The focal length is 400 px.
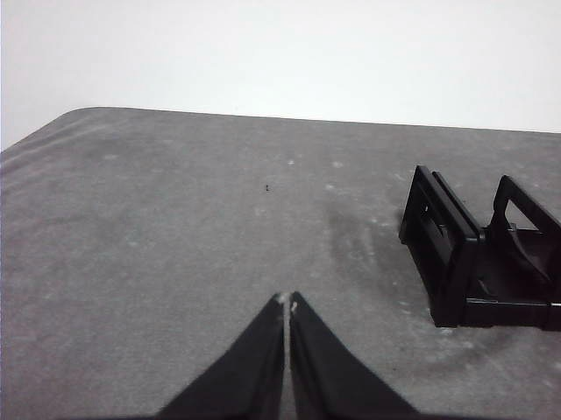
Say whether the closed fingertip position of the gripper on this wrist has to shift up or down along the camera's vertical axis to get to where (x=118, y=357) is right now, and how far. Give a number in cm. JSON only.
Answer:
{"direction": "down", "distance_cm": 6.4}

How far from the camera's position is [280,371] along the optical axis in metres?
0.10

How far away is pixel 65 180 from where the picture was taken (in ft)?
1.52

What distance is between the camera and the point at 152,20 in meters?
0.64

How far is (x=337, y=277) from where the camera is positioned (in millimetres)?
336

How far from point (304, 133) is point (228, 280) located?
0.38 m

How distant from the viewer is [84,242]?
0.36 metres

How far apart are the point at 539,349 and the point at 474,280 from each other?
0.202 ft

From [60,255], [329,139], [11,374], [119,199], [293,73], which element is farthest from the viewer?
[293,73]

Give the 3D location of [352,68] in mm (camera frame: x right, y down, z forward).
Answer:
(110, -239, 672)

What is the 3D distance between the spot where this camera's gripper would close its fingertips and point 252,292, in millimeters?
196

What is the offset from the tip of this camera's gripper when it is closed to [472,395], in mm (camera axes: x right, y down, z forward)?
(113, 85, 122)

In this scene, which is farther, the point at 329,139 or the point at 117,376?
the point at 329,139

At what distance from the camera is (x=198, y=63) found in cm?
67.3

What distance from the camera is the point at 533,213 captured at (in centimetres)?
31.0

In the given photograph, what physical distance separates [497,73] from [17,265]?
2.373ft

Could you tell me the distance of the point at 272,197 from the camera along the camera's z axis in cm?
45.3

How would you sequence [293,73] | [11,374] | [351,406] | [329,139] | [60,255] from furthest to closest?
[293,73] → [329,139] → [60,255] → [11,374] → [351,406]

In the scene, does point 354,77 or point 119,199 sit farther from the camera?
point 354,77

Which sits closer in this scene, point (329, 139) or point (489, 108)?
point (329, 139)

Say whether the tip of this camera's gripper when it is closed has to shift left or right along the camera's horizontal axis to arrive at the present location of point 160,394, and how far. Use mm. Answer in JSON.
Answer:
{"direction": "left", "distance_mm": 75}

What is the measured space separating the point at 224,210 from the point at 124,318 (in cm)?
16.6

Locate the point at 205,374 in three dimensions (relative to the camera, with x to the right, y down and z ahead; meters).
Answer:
(-0.016, 0.033, 0.079)

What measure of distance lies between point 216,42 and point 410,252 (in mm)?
482

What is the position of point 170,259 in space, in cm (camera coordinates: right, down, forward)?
(-10.1, 4.3, 34.4)

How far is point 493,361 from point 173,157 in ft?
1.42

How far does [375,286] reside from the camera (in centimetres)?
33.0
